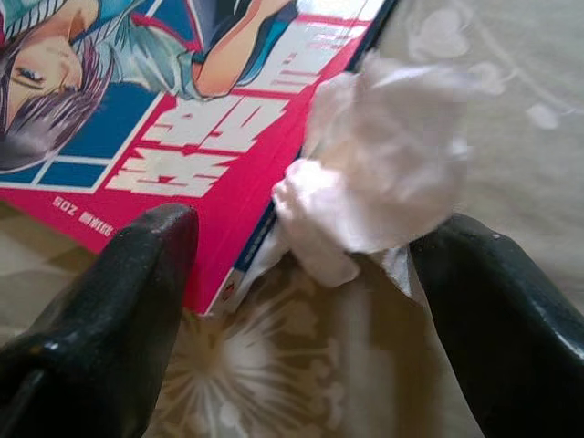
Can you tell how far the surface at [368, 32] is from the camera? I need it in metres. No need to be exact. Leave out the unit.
0.13

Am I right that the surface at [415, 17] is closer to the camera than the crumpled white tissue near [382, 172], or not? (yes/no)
No.

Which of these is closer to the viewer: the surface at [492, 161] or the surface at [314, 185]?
surface at [314, 185]

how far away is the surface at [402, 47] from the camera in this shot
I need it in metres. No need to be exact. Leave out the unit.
0.14

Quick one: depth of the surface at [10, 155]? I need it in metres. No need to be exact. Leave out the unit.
0.12

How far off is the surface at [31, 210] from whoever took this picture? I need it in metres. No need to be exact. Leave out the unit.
0.12

